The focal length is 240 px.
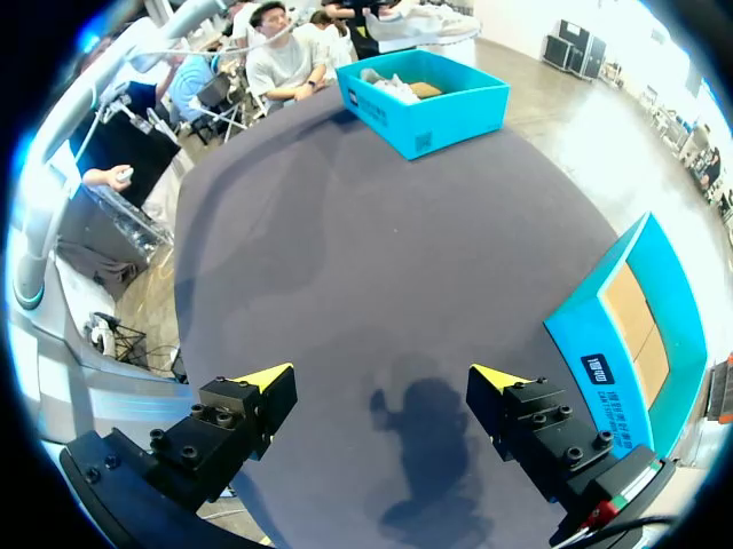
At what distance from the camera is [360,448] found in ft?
0.95

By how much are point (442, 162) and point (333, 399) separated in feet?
1.61

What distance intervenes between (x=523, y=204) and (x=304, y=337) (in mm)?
474

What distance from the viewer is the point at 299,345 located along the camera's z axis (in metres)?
0.36

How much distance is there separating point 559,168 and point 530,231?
254 millimetres

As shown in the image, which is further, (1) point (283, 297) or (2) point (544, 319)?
(1) point (283, 297)

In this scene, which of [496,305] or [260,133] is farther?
[260,133]

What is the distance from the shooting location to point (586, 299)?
21.8cm

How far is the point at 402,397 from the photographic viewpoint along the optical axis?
0.31 meters

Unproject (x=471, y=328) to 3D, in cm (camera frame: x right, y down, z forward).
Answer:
(13.1, 7.1, 33.6)

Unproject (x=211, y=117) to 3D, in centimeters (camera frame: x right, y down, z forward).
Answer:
(-189.4, -181.3, 167.3)

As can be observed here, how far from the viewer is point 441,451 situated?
0.28 m

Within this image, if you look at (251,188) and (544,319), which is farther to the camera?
(251,188)

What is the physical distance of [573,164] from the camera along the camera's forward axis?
1391mm

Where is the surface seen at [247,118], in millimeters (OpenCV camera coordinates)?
(-1646, -1990, 2096)

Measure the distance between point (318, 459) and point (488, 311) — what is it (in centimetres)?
35.0

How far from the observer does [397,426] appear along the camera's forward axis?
11.76 inches

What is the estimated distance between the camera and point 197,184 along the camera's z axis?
585mm

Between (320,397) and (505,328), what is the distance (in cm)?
30.0

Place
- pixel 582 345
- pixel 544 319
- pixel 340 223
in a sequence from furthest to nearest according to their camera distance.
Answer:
1. pixel 340 223
2. pixel 544 319
3. pixel 582 345

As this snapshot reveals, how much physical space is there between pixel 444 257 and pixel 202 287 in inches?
19.98

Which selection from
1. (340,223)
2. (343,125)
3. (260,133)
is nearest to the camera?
(340,223)

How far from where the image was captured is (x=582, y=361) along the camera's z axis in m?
0.25
